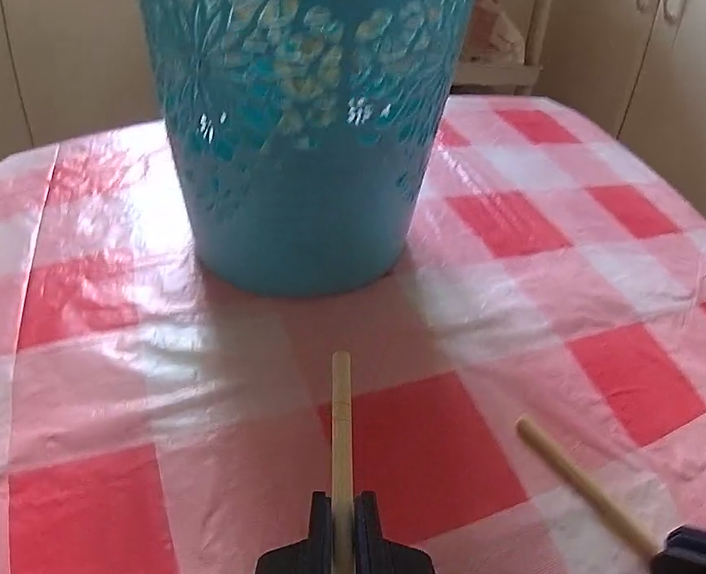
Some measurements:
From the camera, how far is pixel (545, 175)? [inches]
12.4 inches
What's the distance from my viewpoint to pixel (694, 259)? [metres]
0.266 metres
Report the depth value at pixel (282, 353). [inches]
7.2 inches
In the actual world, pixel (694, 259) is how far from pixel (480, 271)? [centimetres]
16.2 centimetres
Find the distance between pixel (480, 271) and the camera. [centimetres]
23.1 centimetres
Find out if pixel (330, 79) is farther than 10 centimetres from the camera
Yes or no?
yes
